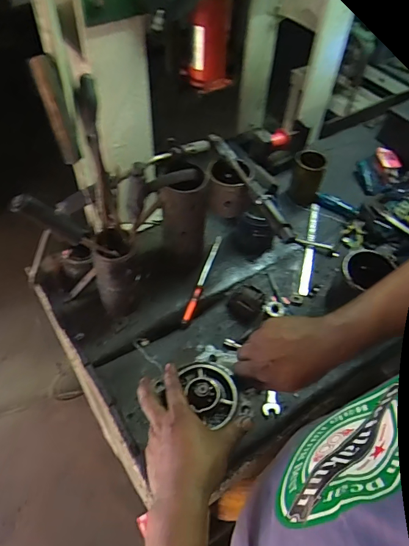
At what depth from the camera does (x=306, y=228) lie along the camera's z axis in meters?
1.006

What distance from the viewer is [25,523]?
134.4cm

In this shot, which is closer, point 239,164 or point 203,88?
point 239,164

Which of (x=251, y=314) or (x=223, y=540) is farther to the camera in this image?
(x=223, y=540)

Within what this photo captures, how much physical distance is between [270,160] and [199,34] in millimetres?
354

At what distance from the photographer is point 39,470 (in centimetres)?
141.8

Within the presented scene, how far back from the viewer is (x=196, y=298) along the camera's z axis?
85.8cm

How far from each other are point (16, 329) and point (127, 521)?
0.852m

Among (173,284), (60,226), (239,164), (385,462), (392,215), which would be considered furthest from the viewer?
(392,215)

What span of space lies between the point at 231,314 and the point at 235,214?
20.7 centimetres

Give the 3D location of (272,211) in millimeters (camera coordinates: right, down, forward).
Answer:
(116, -105, 693)

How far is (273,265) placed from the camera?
0.935 meters

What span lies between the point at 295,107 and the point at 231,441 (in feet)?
5.403

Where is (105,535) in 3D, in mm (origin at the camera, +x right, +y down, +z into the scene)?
(-320, 854, 1325)

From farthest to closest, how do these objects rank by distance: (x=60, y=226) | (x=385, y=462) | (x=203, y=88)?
(x=203, y=88) > (x=60, y=226) > (x=385, y=462)

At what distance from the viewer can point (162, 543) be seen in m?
0.391

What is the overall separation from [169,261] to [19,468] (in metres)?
1.027

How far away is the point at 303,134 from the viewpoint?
3.348 feet

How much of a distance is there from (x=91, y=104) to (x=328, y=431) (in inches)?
23.44

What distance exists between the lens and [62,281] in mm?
857

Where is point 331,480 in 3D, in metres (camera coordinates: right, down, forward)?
(0.097, 0.158, 0.310)

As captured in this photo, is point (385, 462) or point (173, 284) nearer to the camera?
point (385, 462)

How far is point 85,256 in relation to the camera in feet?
2.581
